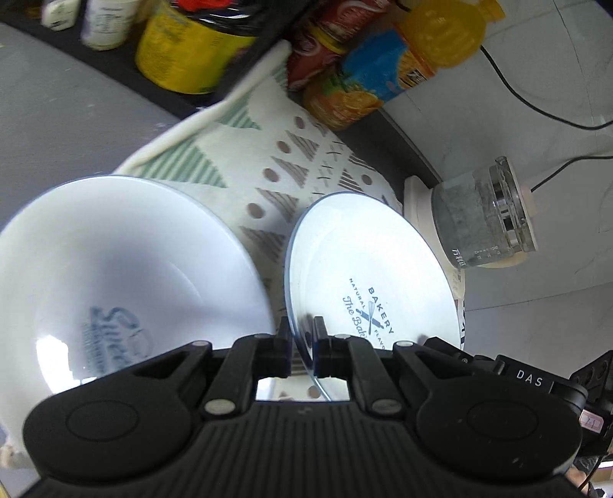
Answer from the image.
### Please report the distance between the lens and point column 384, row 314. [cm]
20.0 centimetres

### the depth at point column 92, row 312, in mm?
145 millimetres

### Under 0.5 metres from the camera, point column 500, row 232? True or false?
True

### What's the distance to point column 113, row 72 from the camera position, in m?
0.173 metres

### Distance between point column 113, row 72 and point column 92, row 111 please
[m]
0.044 metres

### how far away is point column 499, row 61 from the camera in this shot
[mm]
245 millimetres

